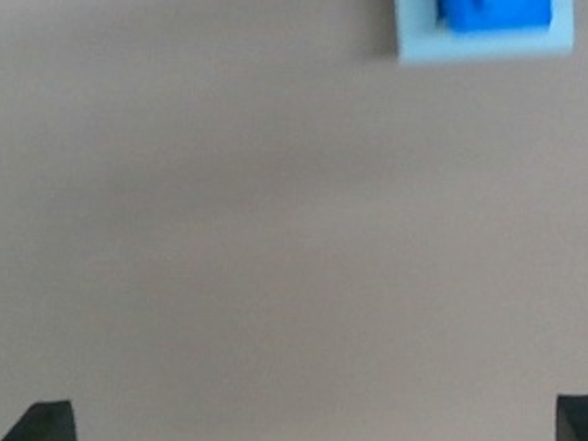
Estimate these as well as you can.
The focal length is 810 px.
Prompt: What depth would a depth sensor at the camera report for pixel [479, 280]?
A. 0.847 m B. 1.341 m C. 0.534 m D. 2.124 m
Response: C. 0.534 m

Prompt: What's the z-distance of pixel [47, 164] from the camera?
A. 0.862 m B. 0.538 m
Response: B. 0.538 m

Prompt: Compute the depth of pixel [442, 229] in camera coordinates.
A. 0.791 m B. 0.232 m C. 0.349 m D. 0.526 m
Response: D. 0.526 m

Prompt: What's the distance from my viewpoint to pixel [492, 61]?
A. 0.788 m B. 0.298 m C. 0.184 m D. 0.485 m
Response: D. 0.485 m

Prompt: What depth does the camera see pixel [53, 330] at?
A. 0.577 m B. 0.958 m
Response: A. 0.577 m

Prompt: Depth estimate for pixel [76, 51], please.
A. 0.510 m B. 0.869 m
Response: A. 0.510 m

